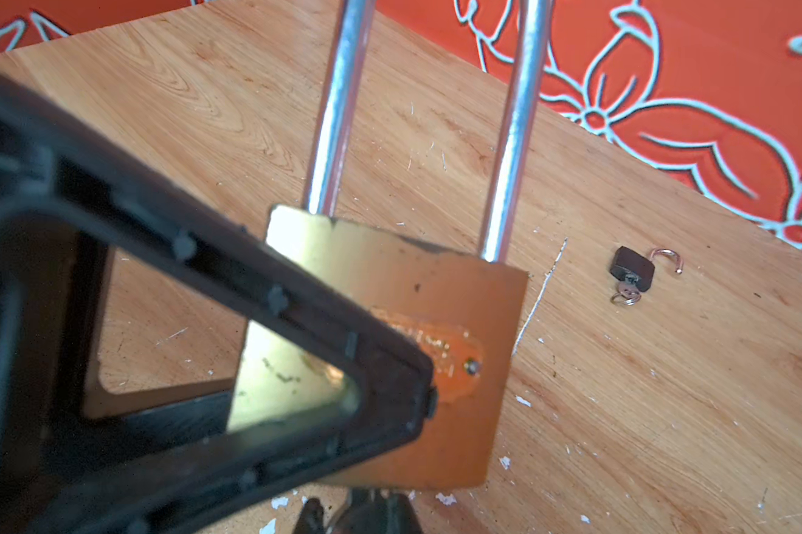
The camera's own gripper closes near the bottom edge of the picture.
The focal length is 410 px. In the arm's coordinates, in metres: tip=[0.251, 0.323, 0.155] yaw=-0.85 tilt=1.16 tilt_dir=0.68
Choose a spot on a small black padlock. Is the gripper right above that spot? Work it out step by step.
Small black padlock: pixel (631, 268)
Going straight down, the gripper lands at: (350, 515)
Gap right in the picture ≈ 0.252 m
Gap up in the picture ≈ 0.206 m
Picture right, in the arm's axes = (cos(yaw), sin(yaw)) = (cos(-0.85), sin(-0.85)) = (0.660, -0.751)
Picture up, in the arm's axes = (-sin(yaw), cos(yaw)) = (0.751, 0.660)
Move = gap right × picture right + gap up × picture up = 0.252 × (0.660, -0.751) + 0.206 × (0.751, 0.660) = (0.321, -0.053) m
Target = tip + move = (0.251, 0.323) + (0.321, -0.053) = (0.572, 0.270) m
Length of the move = √(0.321² + (-0.053)²) = 0.325 m
Lined up (within 0.02 m)? 0.325 ≥ 0.02, so no
